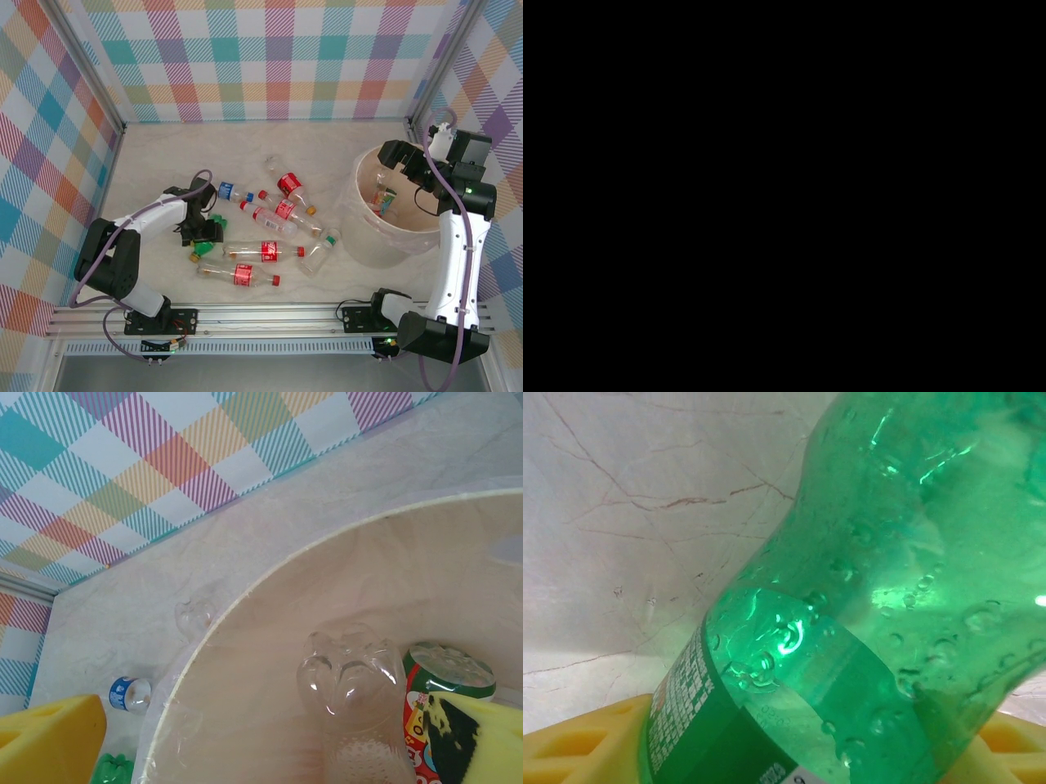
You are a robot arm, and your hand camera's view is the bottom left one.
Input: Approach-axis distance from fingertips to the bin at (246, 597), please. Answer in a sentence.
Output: The along-axis distance from the fingertips to the bin at (246, 597) works out to 82 mm.
